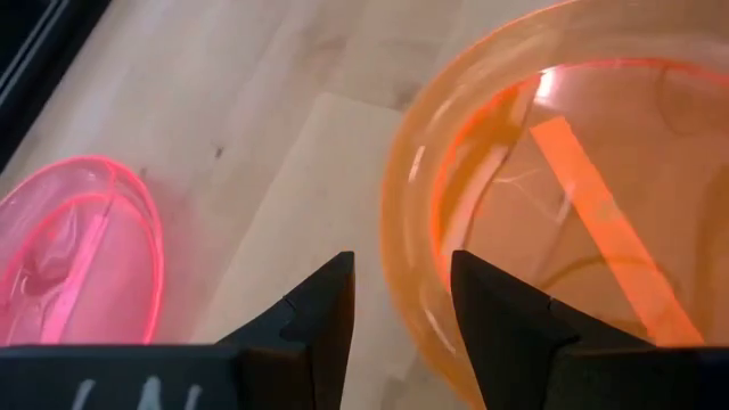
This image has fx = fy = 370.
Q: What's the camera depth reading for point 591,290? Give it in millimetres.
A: 115 millimeters.
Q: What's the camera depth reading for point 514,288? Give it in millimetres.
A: 79 millimeters.
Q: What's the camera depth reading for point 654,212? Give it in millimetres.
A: 117 millimeters.
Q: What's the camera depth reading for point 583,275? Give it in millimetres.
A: 117 millimeters.
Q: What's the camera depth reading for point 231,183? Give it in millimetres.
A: 176 millimeters.
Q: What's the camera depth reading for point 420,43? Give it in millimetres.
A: 165 millimeters.
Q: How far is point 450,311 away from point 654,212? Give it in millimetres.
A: 73 millimeters.
